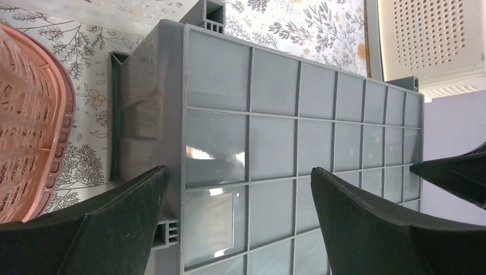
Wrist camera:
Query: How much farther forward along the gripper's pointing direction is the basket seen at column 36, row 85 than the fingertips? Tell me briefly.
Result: Looks like 6.1 centimeters.
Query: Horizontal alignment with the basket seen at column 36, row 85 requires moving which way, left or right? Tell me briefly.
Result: left
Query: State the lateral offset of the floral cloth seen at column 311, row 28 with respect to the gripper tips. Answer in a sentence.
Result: I'd say 12.7 centimeters to the right.
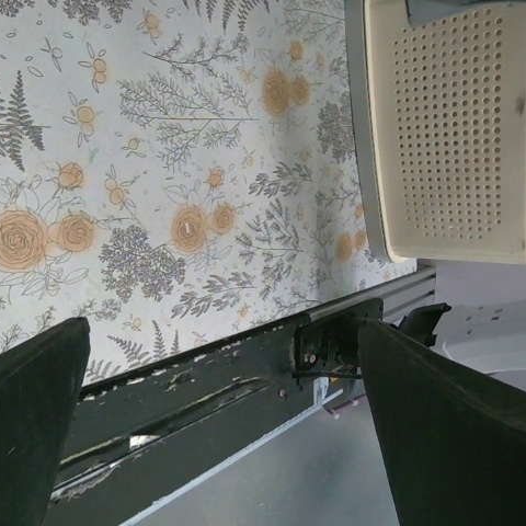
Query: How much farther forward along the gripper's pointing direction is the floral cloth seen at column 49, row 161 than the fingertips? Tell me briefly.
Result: Looks like 17.4 centimeters.
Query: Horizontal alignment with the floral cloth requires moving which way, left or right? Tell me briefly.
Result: left
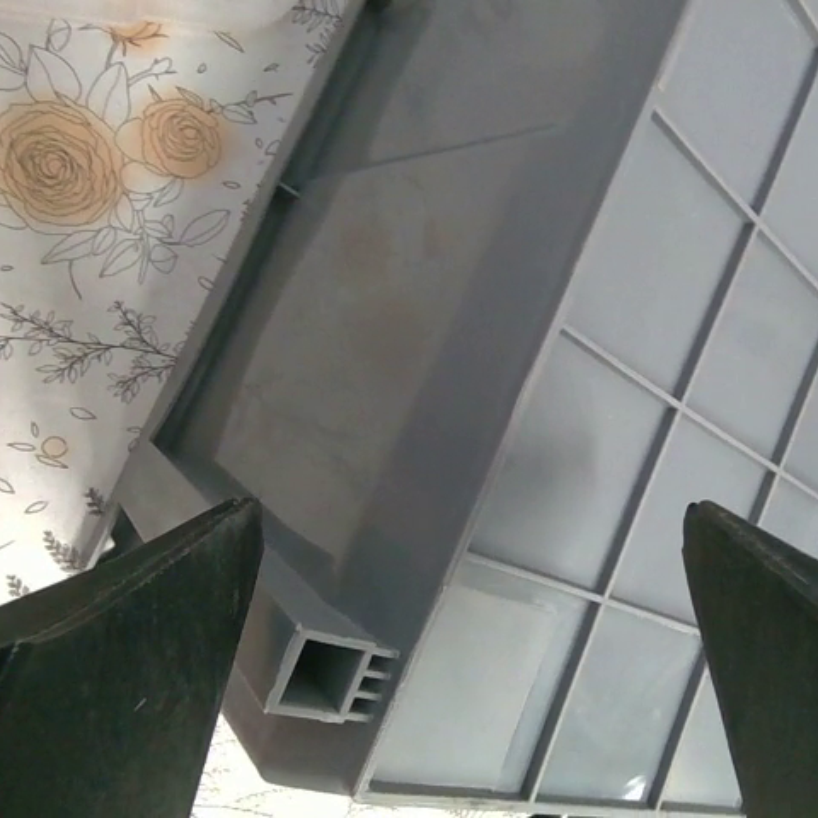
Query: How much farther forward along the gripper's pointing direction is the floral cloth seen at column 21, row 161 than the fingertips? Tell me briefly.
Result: Looks like 12.6 centimeters.
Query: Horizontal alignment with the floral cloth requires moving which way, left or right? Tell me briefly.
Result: left
